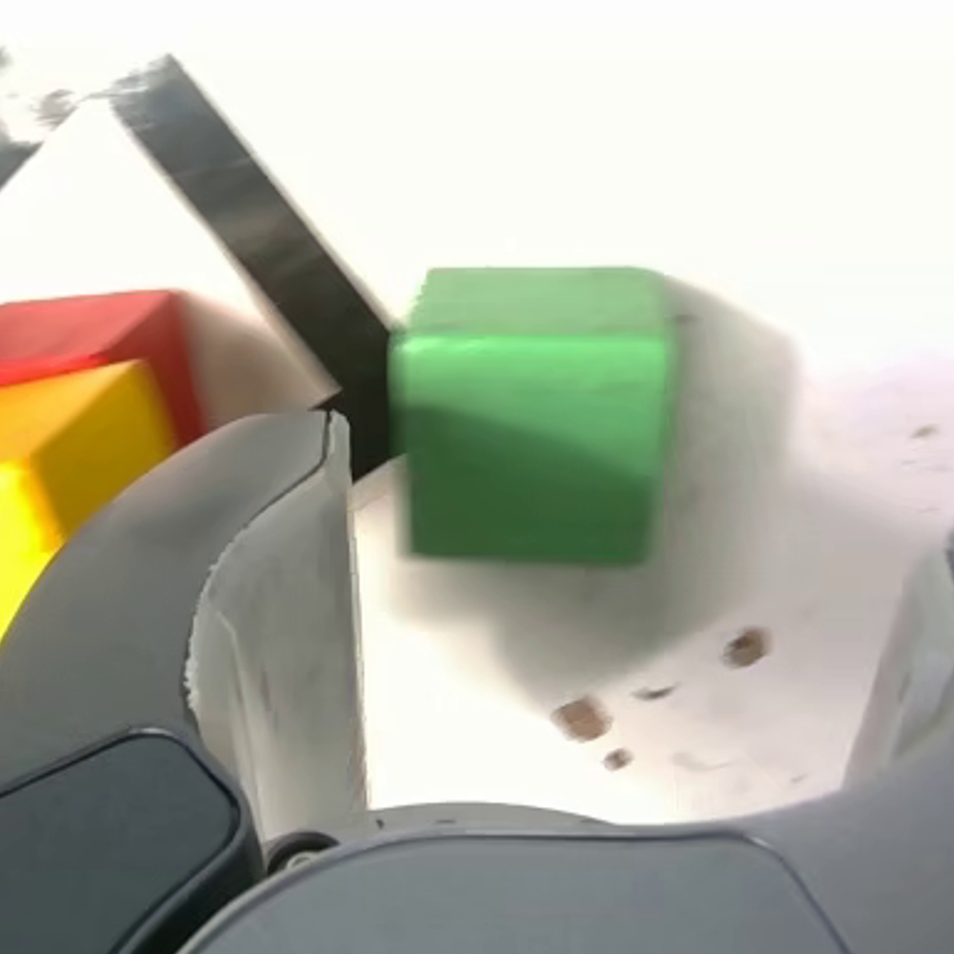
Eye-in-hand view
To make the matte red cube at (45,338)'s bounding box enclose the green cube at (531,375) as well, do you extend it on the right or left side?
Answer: right
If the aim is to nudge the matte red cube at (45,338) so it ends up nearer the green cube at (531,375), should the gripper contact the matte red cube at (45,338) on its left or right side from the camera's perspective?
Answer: left
